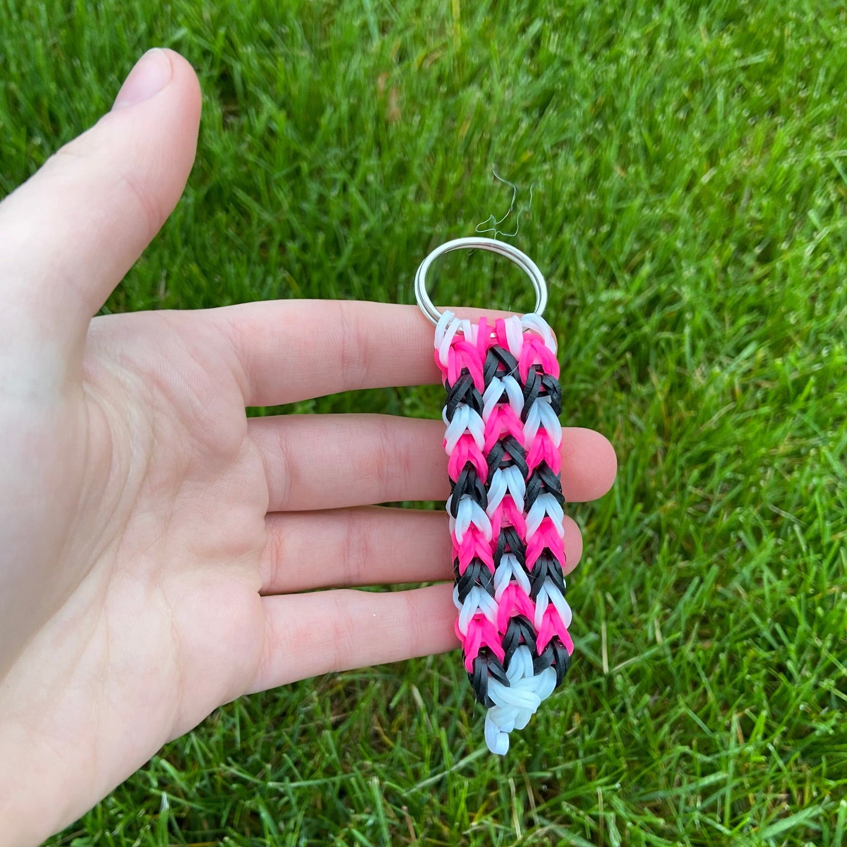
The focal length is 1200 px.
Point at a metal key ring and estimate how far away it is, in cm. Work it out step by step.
Pixel: (478, 245)
Opposite edges: (415, 275), (537, 266)
Apparent size = sqrt((537 - 415)**2 + (275 - 266)**2) = 122 px
Real size ~ 2.7 cm
Depth = focal length * real size / apparent size = 1200 * 2.7 / 122 = 26.6 cm
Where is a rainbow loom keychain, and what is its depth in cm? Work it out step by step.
Pixel: (504, 500)
Opposite edges: (487, 238), (508, 746)
Apparent size = sqrt((508 - 487)**2 + (746 - 238)**2) = 508 px
Real size ~ 10.4 cm
Depth = focal length * real size / apparent size = 1200 * 10.4 / 508 = 24.6 cm
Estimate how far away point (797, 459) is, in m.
0.284
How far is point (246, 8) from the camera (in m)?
0.307
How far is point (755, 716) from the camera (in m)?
0.261
